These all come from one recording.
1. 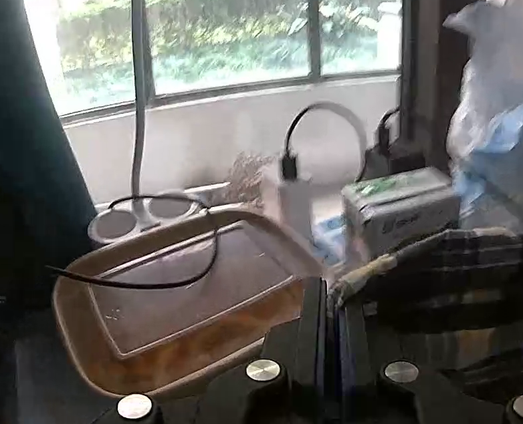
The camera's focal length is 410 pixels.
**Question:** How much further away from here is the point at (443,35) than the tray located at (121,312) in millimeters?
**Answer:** Around 115 mm.

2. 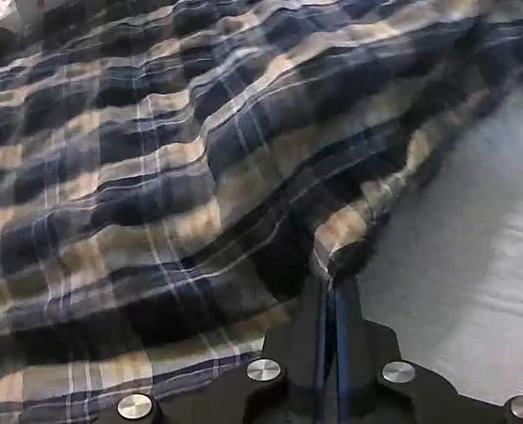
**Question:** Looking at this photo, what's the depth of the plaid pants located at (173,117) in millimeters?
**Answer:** Around 178 mm.

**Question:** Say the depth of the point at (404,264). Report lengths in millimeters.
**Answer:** Around 134 mm.

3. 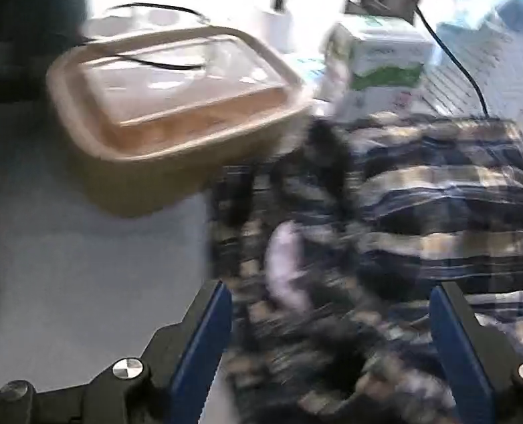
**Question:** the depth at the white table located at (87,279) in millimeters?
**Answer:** Around 221 mm.

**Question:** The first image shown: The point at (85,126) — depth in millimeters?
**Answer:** Around 1715 mm.

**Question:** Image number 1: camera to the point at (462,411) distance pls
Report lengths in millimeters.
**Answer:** Around 61 mm.

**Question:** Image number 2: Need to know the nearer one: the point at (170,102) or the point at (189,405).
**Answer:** The point at (189,405).

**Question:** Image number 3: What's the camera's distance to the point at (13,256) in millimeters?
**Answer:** Around 221 mm.

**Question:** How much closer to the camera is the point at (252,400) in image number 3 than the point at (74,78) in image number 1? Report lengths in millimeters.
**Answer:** 1482 mm.

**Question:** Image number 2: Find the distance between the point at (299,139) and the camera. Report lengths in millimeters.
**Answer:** Around 145 mm.

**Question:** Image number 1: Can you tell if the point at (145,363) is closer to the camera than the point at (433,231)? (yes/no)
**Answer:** Yes.

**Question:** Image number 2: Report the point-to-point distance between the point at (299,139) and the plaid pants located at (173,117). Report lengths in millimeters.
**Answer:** Around 65 mm.

